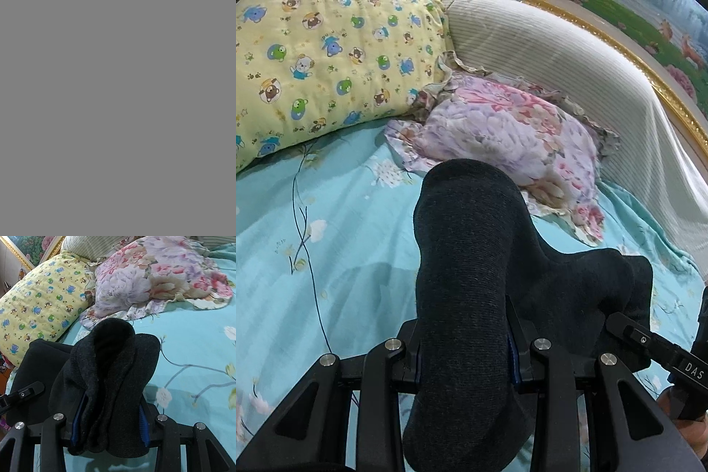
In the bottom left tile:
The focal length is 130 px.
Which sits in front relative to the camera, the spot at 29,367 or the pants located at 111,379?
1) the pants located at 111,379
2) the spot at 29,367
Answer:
1
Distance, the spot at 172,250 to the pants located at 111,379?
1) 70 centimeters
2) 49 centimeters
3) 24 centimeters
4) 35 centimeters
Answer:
4
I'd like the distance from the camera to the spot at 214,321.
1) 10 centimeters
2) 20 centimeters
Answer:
2
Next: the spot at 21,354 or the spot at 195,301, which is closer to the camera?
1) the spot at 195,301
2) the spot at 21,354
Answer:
1
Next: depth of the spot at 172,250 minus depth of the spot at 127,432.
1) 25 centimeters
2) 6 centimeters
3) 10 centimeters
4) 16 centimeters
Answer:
4
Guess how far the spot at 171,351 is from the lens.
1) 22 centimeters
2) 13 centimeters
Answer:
1
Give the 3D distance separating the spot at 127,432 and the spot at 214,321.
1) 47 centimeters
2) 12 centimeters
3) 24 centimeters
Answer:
3
